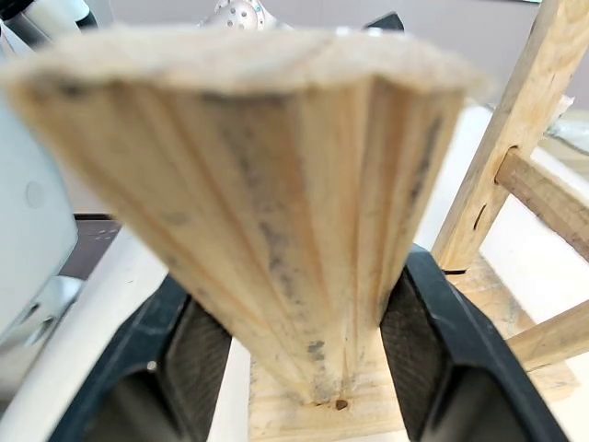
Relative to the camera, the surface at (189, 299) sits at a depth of 0.060m.
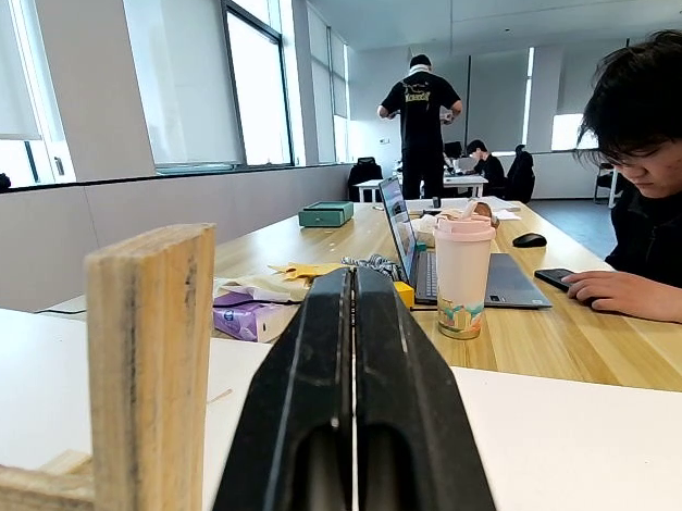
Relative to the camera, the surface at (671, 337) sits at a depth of 0.462m.
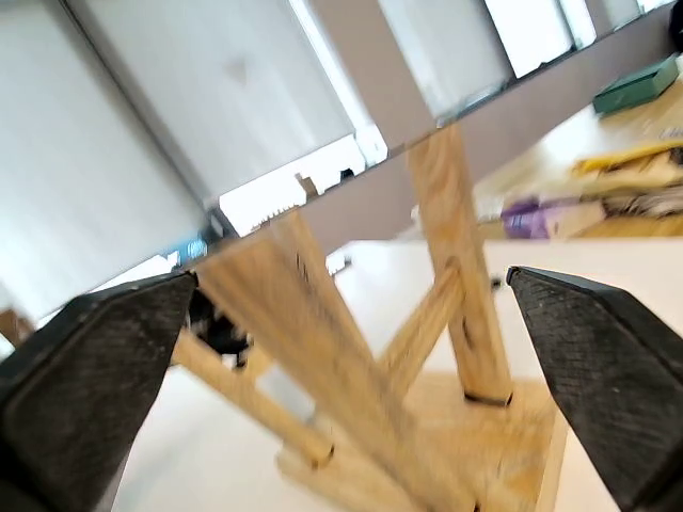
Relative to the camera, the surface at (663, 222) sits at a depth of 0.424m.
